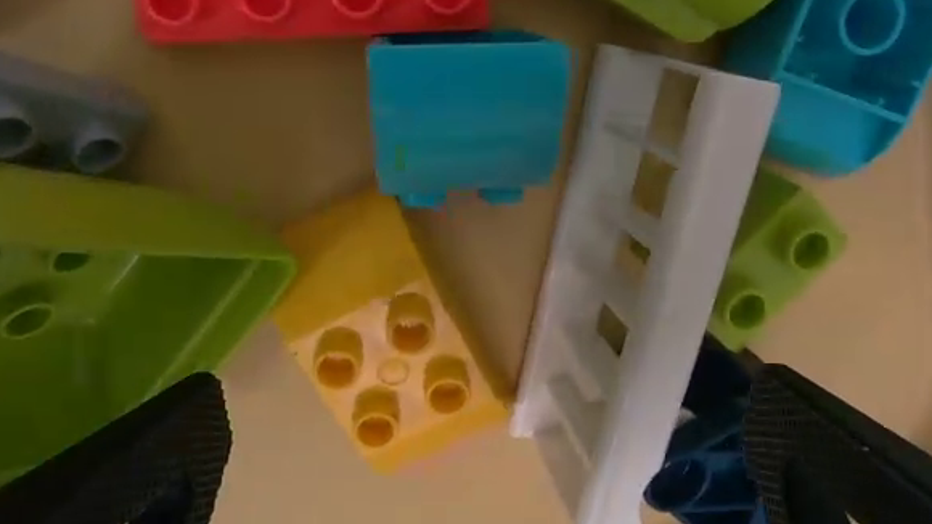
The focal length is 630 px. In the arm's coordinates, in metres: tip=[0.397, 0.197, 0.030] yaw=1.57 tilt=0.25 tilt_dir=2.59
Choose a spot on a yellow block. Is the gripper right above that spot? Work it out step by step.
Yellow block: pixel (392, 359)
Going straight down, the gripper lands at: (460, 282)
Offset right in the image ~ -0.015 m
Offset up in the image ~ -0.011 m
Image right, in the arm's axes = (cos(yaw), sin(yaw)) = (cos(1.57), sin(1.57)) = (0.001, 1.000)
Image up, in the arm's axes = (-sin(yaw), cos(yaw)) = (-1.000, 0.001)
Move = offset right * image right + offset up * image up = -0.015 * (0.001, 1.000) + (-0.011) * (-1.000, 0.001) = (0.011, -0.015) m
New position = tip + move = (0.397, 0.197) + (0.011, -0.015) = (0.408, 0.182) m
Distance to move = sqrt(0.011**2 + (-0.015)**2) = 0.019 m
Lined up (within 0.02 m)? 0.019 < 0.02, so yes
